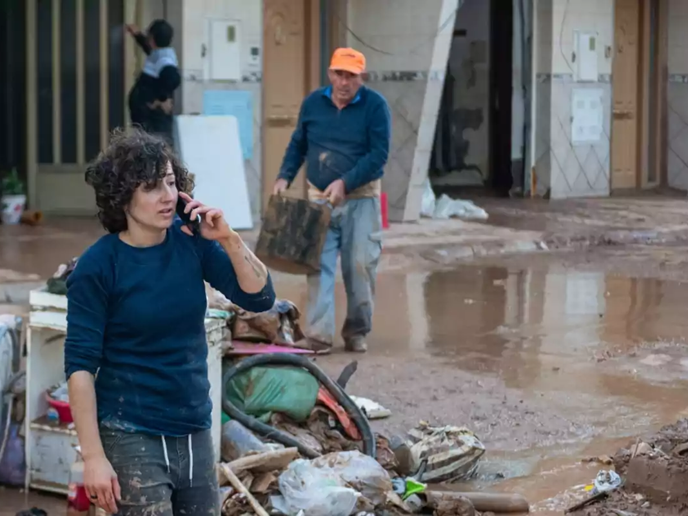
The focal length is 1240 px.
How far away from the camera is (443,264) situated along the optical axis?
1219 centimetres

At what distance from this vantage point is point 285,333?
6.54 meters

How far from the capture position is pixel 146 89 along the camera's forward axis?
12.0 metres

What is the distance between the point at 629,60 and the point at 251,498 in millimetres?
16042

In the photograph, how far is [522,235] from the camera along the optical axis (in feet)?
45.0

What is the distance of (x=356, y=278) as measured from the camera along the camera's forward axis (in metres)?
7.76

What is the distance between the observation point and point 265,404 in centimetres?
551

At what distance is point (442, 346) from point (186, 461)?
499 centimetres

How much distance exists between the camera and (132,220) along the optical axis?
128 inches

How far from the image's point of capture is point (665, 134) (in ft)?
65.6

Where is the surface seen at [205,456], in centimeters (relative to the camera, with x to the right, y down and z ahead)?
(-37, 53, 334)

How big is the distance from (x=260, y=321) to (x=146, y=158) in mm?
3037

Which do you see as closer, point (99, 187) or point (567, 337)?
point (99, 187)

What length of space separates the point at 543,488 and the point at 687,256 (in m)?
8.18

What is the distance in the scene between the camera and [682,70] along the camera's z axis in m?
19.8

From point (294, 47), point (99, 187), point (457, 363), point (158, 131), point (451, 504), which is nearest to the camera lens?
point (99, 187)

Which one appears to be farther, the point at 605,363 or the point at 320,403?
the point at 605,363

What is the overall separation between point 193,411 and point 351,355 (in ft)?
14.7

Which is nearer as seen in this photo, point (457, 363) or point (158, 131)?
point (457, 363)

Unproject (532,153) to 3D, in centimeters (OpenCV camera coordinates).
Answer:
(270, -150, 1790)

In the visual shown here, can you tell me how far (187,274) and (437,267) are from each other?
879 centimetres

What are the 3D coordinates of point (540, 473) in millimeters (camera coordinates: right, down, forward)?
(880, 965, 5574)

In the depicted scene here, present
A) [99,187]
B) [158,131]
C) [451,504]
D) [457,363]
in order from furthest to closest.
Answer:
[158,131] > [457,363] > [451,504] > [99,187]
